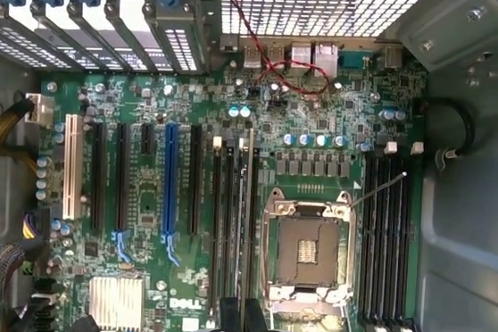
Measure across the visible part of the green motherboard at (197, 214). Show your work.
True size ~ 30.6 cm
Opposite edges: (52, 221), (419, 205)
Size in the image = sqrt((419 - 52)**2 + (221 - 205)**2) = 367 px
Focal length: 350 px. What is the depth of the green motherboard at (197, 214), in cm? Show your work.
Depth = focal length * true size / size in the image = 350 * 30.6 / 367 = 29.2 cm
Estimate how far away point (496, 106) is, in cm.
21.0
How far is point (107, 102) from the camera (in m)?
0.298
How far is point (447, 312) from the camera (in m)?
0.250
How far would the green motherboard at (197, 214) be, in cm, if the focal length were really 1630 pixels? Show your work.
Depth = focal length * true size / size in the image = 1630 * 30.6 / 367 = 135.9 cm
